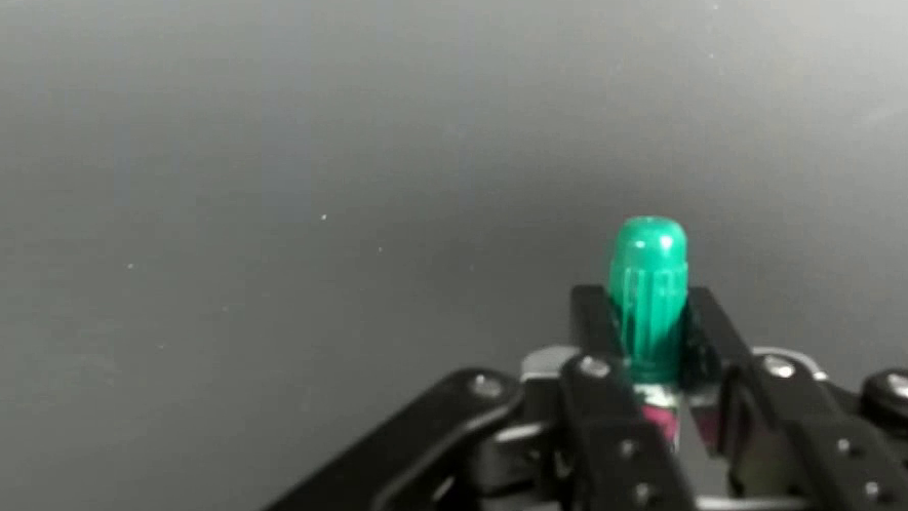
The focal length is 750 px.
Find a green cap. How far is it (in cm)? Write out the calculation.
Position in the image: (648, 289)
Opposite edges: (647, 217), (647, 384)
Size in pixels = 384 − 217 = 167 px
Real size ≈ 3.6 cm
Distance = focal length × real size ÷ size in pixels = 750 × 3.6 ÷ 167 = 16.2 cm
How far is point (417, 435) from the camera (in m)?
0.108
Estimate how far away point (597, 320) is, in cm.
14.8
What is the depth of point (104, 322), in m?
0.264
